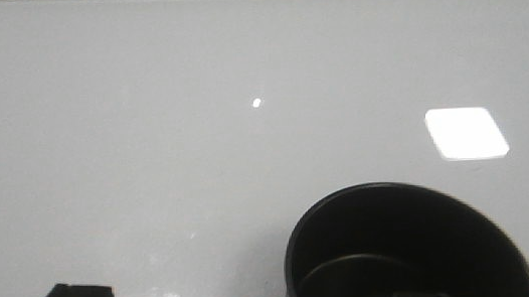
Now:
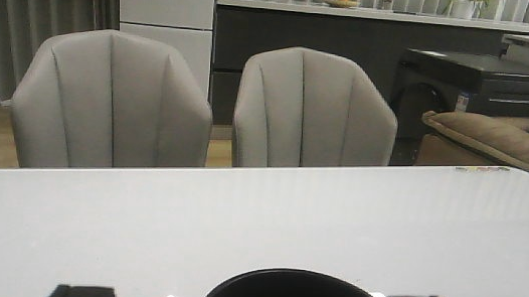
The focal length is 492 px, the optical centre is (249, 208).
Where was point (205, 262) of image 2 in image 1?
[298, 138]
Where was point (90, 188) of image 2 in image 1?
[169, 29]
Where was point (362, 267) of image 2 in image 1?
[486, 150]
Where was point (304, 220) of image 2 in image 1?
[420, 79]
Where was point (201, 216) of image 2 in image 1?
[295, 72]
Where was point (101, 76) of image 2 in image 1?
out of view
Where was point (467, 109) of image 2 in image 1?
out of view
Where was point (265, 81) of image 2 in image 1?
out of view
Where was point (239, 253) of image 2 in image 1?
[338, 126]
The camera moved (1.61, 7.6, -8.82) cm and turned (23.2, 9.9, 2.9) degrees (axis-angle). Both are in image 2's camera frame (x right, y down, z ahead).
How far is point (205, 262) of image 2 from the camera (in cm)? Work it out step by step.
In image 1: (298, 138)
Lens distortion: small
With the camera's turn undone = (298, 138) rotated by (-23.2, -9.9, -2.9) degrees = (213, 341)
Disparity in y = 341 - 262 = 79 px
Pixels from centre = 341 - 208 = 133 px
Depth = (focal length · move down - pixels from centre · move ahead) / disparity = (492 · 7.6 - 133 · (-8.82)) / 79 = (3739.2 - (-1173.06)) / 79 = 4912.26 / 79 = 62.2 cm
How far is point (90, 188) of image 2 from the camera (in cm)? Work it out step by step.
In image 1: (169, 29)
Lens distortion: small
With the camera's turn undone = (169, 29) rotated by (-23.2, -9.9, -2.9) degrees = (81, 239)
Disparity in y = 239 - 188 = 51 px
Pixels from centre = 239 - 208 = 31 px
Depth = (focal length · move down - pixels from centre · move ahead) / disparity = (492 · 7.6 - 31 · (-8.82)) / 51 = (3739.2 - (-273.42)) / 51 = 4012.62 / 51 = 78.7 cm
